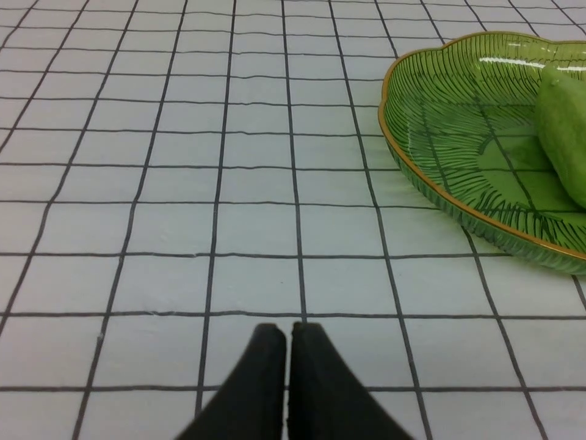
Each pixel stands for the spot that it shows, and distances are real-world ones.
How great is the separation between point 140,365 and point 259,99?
23.8 centimetres

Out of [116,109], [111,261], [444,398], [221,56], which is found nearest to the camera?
[444,398]

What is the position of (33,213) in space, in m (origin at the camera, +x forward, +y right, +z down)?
(0.317, -0.150, -0.004)

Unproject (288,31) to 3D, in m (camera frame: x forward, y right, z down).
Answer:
(0.507, -0.004, -0.172)

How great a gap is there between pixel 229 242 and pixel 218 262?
1.6 cm

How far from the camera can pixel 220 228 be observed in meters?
0.315

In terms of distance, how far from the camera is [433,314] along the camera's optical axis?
280 mm

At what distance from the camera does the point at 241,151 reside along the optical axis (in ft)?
1.214

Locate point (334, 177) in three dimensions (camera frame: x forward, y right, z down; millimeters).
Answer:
(356, 27, -27)

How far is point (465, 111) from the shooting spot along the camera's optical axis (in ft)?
1.355

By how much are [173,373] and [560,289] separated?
20.5cm

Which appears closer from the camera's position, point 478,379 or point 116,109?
point 478,379

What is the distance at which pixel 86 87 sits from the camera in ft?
1.379

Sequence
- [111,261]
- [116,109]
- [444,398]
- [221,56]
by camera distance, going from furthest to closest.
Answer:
[221,56], [116,109], [111,261], [444,398]

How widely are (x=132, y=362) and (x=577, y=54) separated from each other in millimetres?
377

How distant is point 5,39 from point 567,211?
0.459 meters

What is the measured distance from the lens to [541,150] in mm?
385

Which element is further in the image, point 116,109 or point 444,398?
point 116,109

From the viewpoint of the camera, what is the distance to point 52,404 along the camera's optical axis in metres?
0.233

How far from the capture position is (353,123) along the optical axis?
403 mm

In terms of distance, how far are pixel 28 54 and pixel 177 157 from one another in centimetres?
19.5

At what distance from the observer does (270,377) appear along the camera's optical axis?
9.1 centimetres
